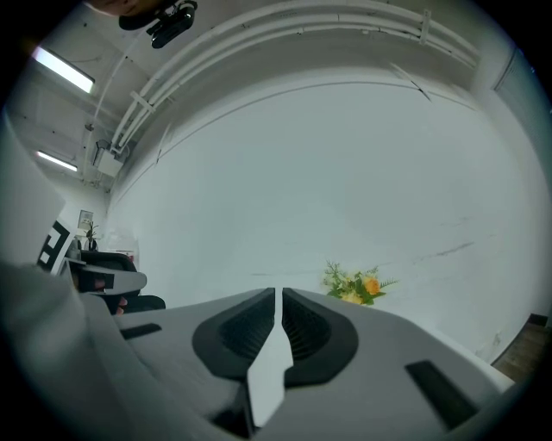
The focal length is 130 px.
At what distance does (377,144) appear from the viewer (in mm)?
443

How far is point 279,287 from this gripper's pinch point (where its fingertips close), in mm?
396

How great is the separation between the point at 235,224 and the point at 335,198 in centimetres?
43.2

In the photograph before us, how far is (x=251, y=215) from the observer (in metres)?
0.552

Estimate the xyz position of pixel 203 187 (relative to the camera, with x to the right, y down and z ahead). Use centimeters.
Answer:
(-43.1, -20.9, 69.4)

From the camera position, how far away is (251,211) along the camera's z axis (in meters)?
0.557

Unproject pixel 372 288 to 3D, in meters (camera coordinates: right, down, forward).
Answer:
(0.231, 0.162, 0.257)

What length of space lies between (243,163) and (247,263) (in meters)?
0.498

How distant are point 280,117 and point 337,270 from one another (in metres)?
0.814

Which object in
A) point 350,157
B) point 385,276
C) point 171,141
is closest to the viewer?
point 385,276

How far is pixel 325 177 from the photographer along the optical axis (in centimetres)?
48.6

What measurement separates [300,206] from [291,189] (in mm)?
86

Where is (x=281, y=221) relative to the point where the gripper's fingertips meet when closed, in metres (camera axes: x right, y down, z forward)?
(0.023, -0.057, 0.399)

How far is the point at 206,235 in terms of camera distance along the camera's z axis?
0.612m

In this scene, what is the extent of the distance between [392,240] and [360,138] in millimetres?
460

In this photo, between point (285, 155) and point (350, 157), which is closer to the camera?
point (350, 157)

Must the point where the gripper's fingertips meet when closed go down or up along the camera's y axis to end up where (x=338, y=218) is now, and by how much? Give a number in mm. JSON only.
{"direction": "up", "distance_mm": 69}

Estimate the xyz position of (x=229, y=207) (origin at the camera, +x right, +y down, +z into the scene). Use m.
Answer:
(-0.227, -0.075, 0.599)

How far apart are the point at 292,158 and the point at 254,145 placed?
0.251 m

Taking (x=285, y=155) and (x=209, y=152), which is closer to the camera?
(x=285, y=155)

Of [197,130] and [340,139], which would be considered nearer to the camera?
[340,139]

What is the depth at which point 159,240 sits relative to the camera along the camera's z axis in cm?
75.7

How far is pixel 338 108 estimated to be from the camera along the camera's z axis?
53.7 cm

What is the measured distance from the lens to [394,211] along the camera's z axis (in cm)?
38.1

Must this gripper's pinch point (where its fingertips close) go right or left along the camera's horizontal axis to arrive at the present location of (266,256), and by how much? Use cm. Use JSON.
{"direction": "left", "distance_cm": 3.7}

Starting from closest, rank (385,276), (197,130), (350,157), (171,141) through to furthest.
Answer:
1. (385,276)
2. (350,157)
3. (197,130)
4. (171,141)

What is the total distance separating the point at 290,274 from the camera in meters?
0.453
